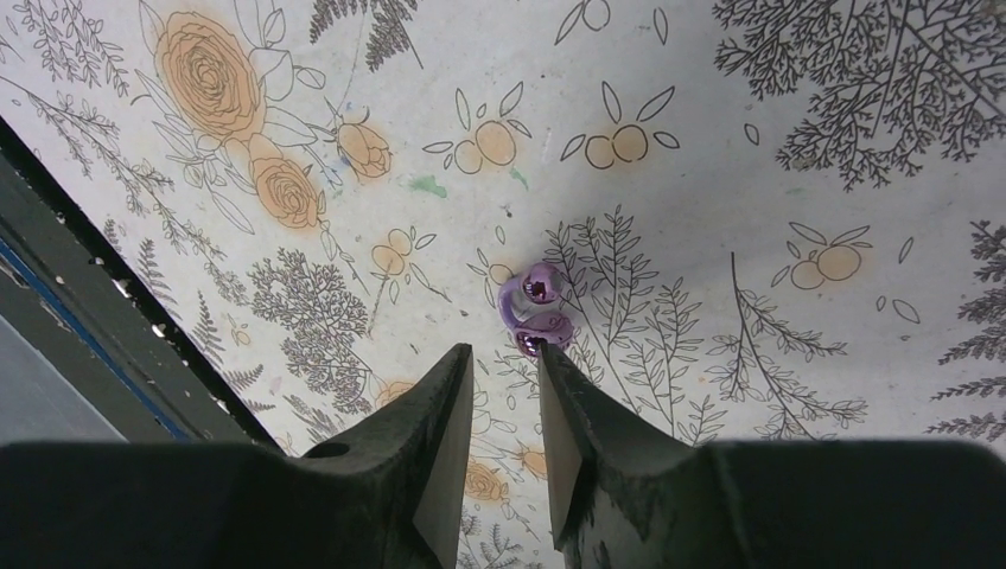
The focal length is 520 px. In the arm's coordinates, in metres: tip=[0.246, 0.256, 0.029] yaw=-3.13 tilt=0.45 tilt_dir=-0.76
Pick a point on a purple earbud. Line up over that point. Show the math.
Purple earbud: at (546, 326)
Spot straight below the gripper: (528, 311)
Gap right in the picture ≈ 0.007 m
Gap up in the picture ≈ -0.003 m
Picture right, in the arm's axes = (cos(yaw), sin(yaw)) = (cos(-3.13), sin(-3.13)) = (-1.000, -0.012)
Picture up, in the arm's axes = (-sin(yaw), cos(yaw)) = (0.012, -1.000)
Move = gap right · picture right + gap up · picture up = 0.007 · (-1.000, -0.012) + (-0.003) · (0.012, -1.000) = (-0.007, 0.003) m
Goal = tip + move = (0.246, 0.256) + (-0.007, 0.003) = (0.239, 0.259) m
Distance to move = √((-0.007)² + 0.003²) = 0.008 m
Lined up before the move (within 0.02 m)? 0.008 < 0.02, so yes
